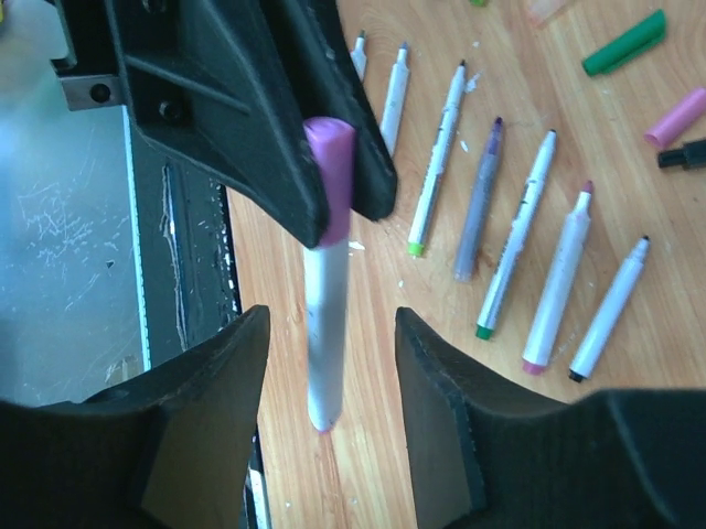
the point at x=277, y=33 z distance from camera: 10 centimeters
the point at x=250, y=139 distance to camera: 11 centimeters
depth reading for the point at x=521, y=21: 27 centimeters
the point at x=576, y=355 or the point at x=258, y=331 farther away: The point at x=576, y=355
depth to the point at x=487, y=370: 9 centimeters
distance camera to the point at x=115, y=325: 45 centimeters
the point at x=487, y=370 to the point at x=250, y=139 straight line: 8 centimeters
